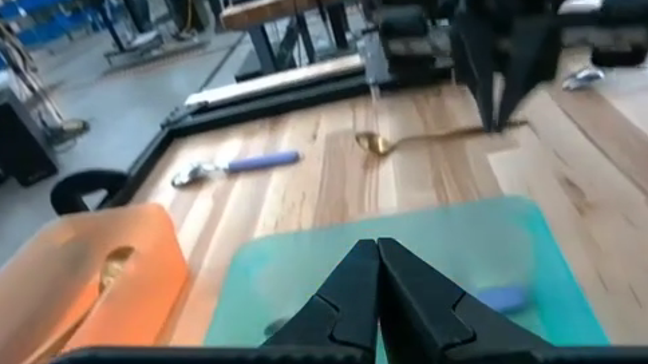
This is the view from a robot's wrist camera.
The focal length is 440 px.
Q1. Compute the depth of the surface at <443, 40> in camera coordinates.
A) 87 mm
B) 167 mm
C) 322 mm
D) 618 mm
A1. C

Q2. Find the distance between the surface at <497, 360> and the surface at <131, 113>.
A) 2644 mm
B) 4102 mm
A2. B

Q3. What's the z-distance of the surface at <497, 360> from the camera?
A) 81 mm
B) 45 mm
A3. B

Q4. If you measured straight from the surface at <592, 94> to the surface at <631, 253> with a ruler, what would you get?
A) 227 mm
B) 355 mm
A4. A

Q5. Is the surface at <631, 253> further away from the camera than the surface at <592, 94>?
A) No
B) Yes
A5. A

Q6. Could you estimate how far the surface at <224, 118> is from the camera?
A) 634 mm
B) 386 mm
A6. A

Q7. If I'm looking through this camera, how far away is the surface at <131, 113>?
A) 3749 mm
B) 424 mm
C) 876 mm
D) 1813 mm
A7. A

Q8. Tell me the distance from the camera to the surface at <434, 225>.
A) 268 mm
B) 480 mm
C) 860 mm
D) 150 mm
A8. A

